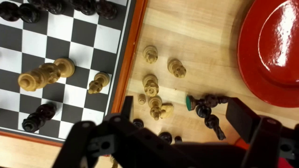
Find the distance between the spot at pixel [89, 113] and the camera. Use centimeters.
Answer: 33 centimeters
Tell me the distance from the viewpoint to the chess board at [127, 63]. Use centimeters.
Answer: 31 centimeters
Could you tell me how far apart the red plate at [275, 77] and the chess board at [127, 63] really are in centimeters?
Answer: 29 centimeters
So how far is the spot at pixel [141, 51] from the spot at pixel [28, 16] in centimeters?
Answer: 18 centimeters
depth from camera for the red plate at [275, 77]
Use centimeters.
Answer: 33 centimeters
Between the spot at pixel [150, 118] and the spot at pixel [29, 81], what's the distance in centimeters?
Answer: 23 centimeters
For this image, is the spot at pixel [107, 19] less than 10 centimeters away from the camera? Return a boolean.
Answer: false
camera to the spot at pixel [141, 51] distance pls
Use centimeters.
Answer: 32 centimeters
